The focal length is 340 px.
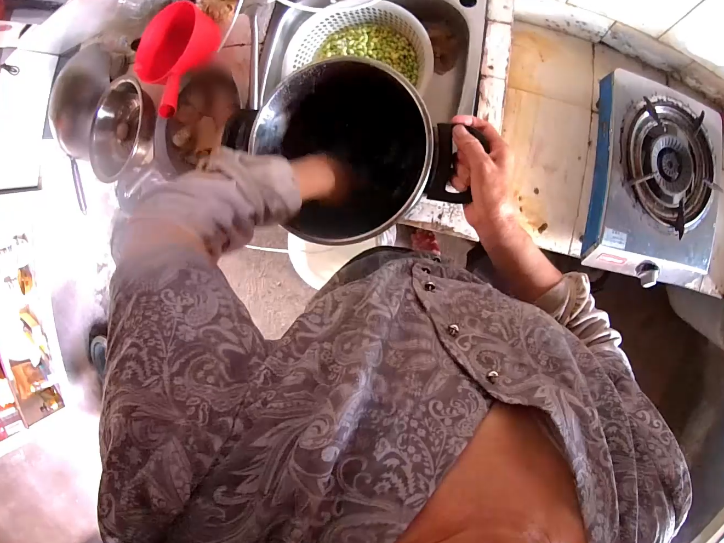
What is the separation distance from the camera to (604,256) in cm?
49.4

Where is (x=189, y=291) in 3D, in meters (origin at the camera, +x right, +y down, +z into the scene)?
(-0.114, 0.015, 0.204)

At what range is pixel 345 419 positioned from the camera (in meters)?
0.154

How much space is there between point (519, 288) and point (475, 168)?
145mm

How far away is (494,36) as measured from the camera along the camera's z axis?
0.430 m

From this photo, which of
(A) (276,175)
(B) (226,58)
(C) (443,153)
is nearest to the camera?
(A) (276,175)

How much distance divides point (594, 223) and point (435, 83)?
1.332ft

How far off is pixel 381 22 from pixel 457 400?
68.3 centimetres

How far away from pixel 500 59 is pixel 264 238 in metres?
1.268

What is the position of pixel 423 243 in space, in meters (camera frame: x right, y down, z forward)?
(0.243, -0.107, 1.316)

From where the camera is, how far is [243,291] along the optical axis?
157.8 cm

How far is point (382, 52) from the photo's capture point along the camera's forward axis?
0.555 meters

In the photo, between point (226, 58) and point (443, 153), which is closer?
point (443, 153)

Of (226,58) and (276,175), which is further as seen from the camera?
(226,58)

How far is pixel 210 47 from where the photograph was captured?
21.21 inches

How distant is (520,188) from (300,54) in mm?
516

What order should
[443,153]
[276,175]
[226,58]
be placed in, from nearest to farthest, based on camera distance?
[276,175] → [443,153] → [226,58]

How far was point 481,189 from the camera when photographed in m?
0.331

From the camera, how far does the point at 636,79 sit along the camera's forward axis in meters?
0.362

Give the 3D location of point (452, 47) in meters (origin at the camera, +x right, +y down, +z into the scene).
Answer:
(0.178, -0.435, 0.538)

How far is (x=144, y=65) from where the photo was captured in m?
0.523

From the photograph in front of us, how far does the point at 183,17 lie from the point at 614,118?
869mm
